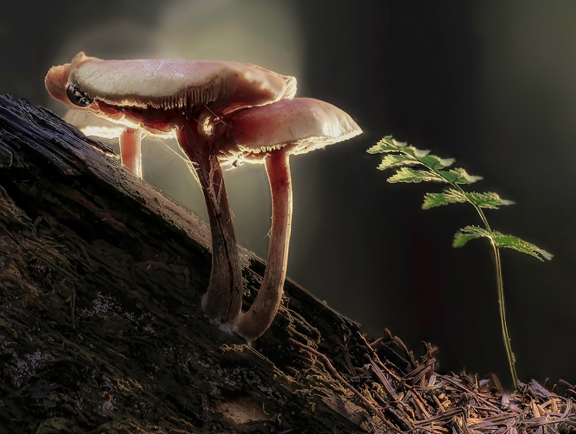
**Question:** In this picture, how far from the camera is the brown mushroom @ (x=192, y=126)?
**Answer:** 115 millimetres

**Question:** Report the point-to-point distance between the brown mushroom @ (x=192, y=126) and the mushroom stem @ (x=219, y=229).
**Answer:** 29 millimetres

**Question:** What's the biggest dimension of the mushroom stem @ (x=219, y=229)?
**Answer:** 58 millimetres

